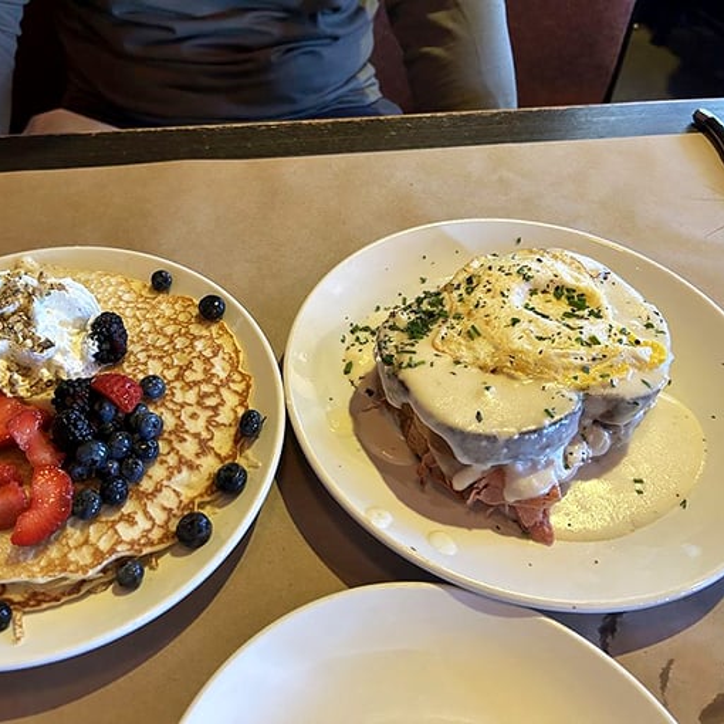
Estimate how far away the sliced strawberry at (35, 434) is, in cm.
44.1
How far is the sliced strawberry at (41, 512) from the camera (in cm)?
41.8
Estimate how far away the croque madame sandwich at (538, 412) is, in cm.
43.9
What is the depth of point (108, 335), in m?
0.492
